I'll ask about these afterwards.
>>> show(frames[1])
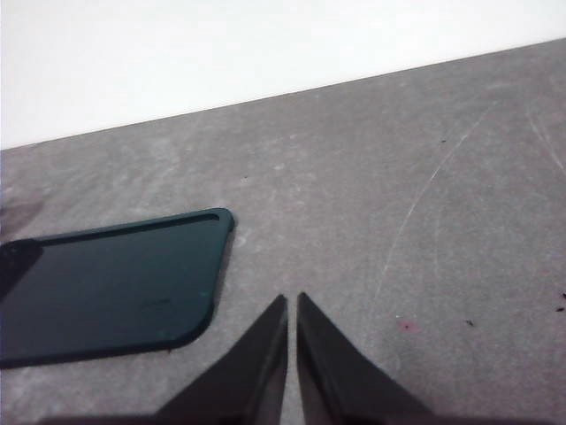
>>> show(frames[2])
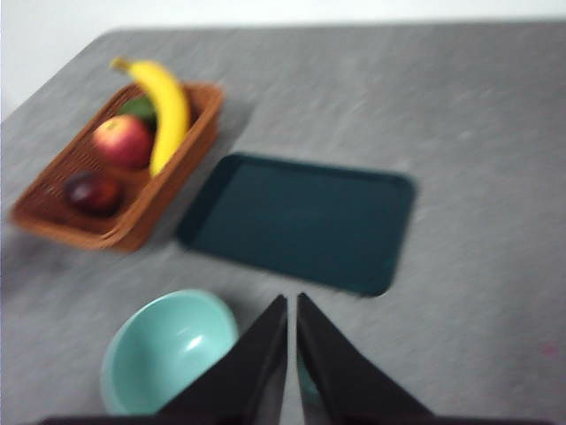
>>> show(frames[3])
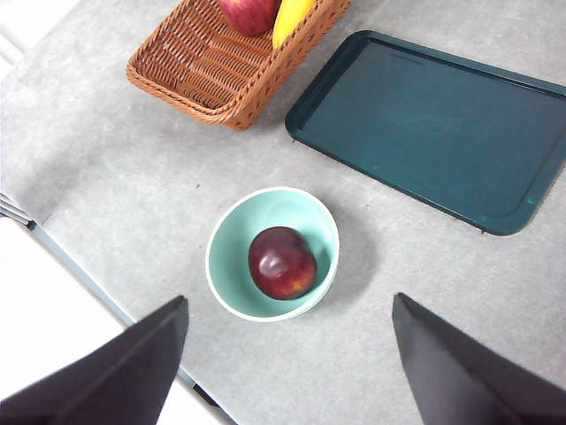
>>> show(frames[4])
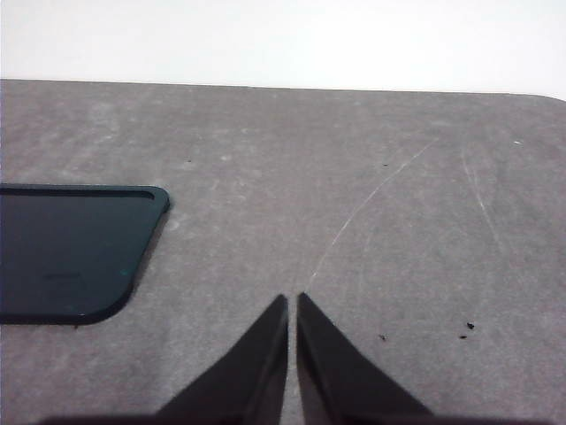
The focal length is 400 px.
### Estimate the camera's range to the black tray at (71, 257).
30.3 centimetres

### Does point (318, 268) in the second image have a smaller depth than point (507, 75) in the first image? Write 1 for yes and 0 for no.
1

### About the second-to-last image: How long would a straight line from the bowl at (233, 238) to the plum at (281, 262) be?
7.8 centimetres

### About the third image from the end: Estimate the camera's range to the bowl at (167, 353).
40.3 centimetres

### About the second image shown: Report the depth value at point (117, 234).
43.9 centimetres

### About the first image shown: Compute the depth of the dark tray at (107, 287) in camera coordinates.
33.9 centimetres

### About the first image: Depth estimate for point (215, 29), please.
63.6 centimetres

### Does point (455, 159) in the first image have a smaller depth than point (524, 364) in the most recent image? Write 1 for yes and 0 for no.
0

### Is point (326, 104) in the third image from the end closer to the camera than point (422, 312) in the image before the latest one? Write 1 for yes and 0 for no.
0

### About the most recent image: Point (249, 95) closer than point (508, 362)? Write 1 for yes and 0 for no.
0

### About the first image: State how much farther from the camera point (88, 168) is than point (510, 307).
34.4 centimetres

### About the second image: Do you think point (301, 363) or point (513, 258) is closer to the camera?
point (301, 363)

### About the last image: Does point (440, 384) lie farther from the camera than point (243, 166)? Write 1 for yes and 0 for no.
0

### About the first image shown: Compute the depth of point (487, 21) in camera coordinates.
61.9 centimetres

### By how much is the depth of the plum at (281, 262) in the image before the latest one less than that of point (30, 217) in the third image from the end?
18.8 centimetres

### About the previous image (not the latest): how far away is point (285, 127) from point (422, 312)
37.3 centimetres

